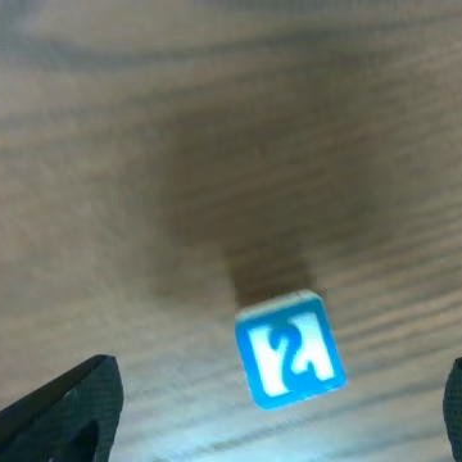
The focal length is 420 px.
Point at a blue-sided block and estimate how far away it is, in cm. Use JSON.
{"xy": [294, 367], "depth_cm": 13.1}
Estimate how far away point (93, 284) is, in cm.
16.1
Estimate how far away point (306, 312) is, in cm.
13.3
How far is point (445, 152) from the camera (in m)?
0.172
